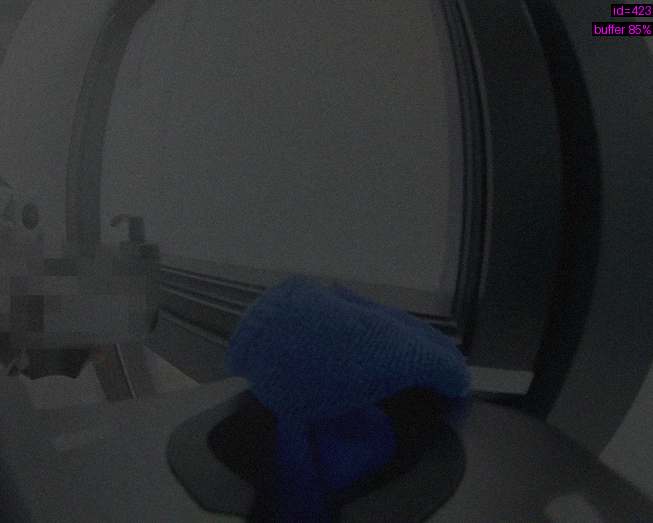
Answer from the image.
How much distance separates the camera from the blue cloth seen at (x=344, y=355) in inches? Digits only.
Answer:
2.6
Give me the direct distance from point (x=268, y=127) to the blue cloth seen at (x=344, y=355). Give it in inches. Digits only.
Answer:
9.0
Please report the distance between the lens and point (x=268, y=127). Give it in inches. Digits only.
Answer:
8.1
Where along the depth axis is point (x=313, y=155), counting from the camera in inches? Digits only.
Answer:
7.6
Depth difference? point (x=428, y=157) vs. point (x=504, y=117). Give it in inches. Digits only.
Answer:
3.3
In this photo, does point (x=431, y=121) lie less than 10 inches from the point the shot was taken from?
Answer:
Yes
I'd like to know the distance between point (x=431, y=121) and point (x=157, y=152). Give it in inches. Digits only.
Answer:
15.6
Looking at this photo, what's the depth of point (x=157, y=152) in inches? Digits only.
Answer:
11.4
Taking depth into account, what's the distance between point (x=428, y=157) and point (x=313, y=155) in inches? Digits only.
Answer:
4.0
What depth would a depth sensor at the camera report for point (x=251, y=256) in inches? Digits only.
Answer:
9.3
